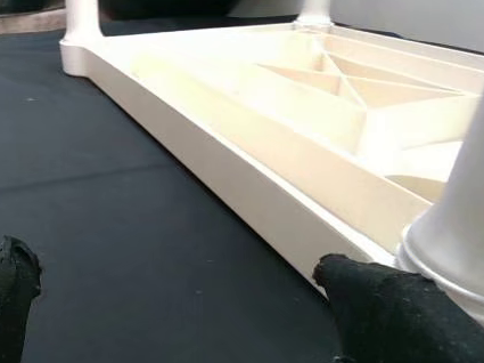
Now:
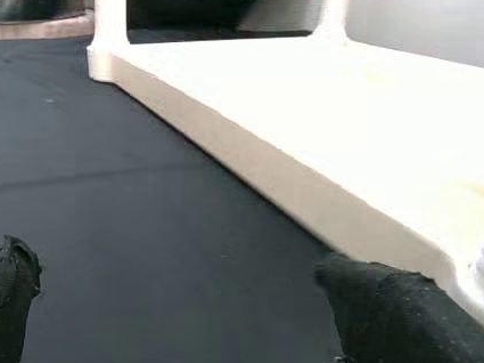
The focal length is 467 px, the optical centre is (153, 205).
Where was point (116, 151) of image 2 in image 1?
[94, 152]
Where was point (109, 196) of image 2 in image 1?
[82, 202]
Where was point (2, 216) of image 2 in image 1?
out of view
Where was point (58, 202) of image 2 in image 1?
[29, 210]
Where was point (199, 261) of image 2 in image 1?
[170, 272]
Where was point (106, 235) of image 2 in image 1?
[76, 245]
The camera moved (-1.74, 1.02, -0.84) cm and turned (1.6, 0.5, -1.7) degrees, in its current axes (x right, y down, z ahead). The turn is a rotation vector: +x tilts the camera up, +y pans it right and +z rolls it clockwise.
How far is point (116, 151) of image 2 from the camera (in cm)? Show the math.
In image 1: (94, 152)
Lens distortion: small
Without the rotation = (94, 152) rotated by (-1.6, -0.5, 1.7) degrees = (91, 163)
Parallax in x = 91 − 116 = -25 px
Pixels from centre = 91 − 153 = -62 px
Depth = (focal length × move right − pixels from centre × move ahead) / parallax = (467 × (-1.74) − (-62) × (-0.84)) / (-25) = (-812.58 − 52.08) / (-25) = -864.66 / (-25) = 34.6 cm
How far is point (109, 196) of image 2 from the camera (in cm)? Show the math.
In image 1: (82, 202)
Lens distortion: small
Without the rotation = (82, 202) rotated by (-1.6, -0.5, 1.7) degrees = (78, 213)
Parallax in x = 78 − 109 = -31 px
Pixels from centre = 78 − 153 = -75 px
Depth = (focal length × move right − pixels from centre × move ahead) / parallax = (467 × (-1.74) − (-75) × (-0.84)) / (-31) = (-812.58 − 63) / (-31) = -875.58 / (-31) = 28.2 cm
